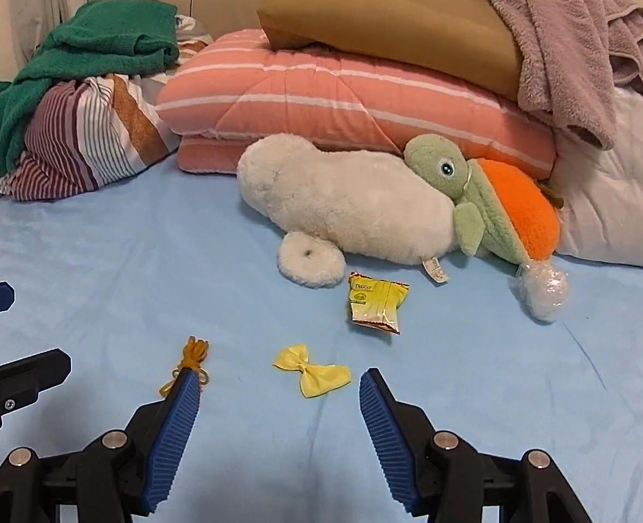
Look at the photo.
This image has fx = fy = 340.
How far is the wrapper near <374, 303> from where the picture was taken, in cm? 32.5 centimeters.
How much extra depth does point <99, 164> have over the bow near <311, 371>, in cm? 20.9 centimeters.
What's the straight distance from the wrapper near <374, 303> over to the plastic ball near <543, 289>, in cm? 20.7 centimeters.
